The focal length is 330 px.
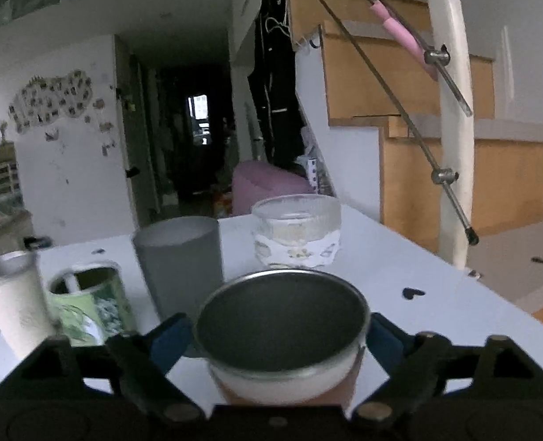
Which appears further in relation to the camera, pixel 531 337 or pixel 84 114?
pixel 84 114

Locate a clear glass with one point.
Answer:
(296, 232)

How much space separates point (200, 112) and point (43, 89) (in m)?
2.24

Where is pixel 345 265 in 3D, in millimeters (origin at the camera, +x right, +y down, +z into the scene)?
(96, 58, 415)

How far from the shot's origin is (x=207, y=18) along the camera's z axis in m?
2.42

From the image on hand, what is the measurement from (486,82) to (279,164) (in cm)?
76.4

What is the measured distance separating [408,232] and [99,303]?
51.8 cm

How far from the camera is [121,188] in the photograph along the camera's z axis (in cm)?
270.5

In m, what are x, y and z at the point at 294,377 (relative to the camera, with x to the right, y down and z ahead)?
(0.007, 0.051, 0.099)

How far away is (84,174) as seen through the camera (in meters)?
2.59

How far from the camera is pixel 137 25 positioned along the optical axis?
2260 millimetres

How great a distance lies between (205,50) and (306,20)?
3.14 meters

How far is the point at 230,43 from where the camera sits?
8.637ft

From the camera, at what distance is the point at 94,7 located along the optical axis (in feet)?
5.45

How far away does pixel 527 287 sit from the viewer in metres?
0.37

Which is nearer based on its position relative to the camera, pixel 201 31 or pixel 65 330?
pixel 65 330

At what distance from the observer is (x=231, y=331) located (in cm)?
14.6

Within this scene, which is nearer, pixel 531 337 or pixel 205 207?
pixel 531 337
